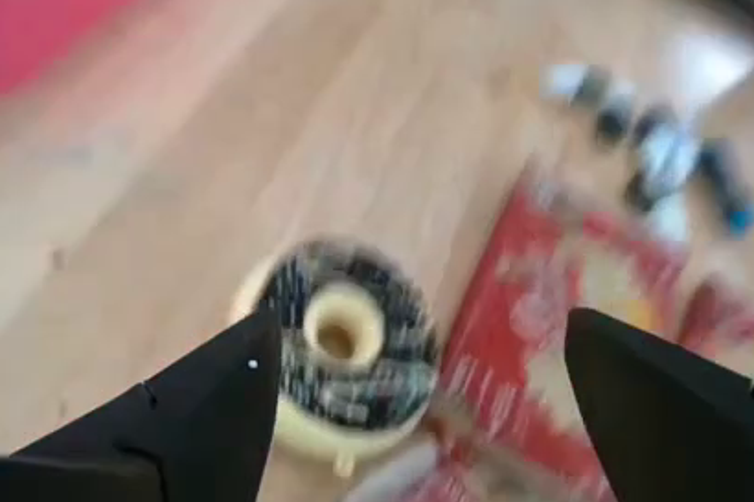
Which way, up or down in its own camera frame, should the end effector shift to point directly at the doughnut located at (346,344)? down
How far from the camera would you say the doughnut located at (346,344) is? 223mm
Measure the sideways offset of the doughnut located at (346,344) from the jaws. left: 18mm
